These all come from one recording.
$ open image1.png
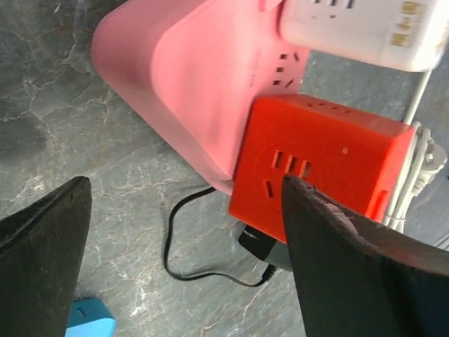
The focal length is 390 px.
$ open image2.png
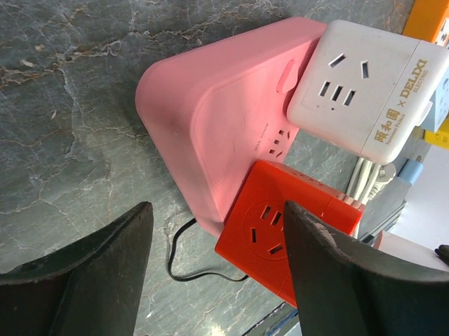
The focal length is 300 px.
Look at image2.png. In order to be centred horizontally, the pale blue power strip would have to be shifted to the left.
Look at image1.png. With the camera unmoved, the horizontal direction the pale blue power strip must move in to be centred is right.
